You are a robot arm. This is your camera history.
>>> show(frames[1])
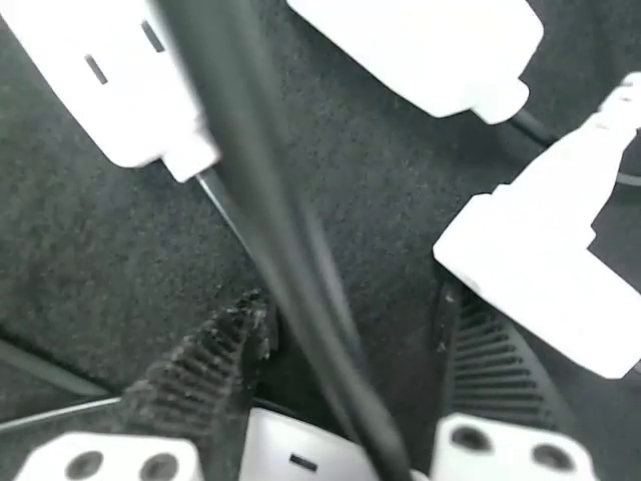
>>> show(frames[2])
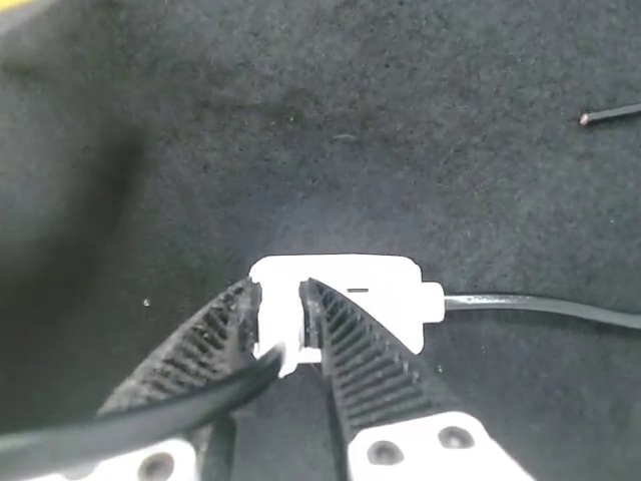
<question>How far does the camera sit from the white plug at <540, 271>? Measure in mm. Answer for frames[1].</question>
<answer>103</answer>
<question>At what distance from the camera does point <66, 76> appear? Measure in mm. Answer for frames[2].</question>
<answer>137</answer>
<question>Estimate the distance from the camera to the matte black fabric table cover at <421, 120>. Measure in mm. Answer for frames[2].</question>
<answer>138</answer>
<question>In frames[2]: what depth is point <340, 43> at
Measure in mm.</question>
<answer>136</answer>
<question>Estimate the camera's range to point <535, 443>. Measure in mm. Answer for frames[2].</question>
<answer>144</answer>
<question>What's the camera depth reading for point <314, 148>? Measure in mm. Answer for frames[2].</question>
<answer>139</answer>
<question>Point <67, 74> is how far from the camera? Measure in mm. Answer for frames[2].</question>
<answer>137</answer>
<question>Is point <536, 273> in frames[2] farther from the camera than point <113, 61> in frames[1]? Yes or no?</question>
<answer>yes</answer>
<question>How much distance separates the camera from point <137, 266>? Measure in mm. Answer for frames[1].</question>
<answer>106</answer>
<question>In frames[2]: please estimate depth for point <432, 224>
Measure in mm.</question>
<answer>140</answer>
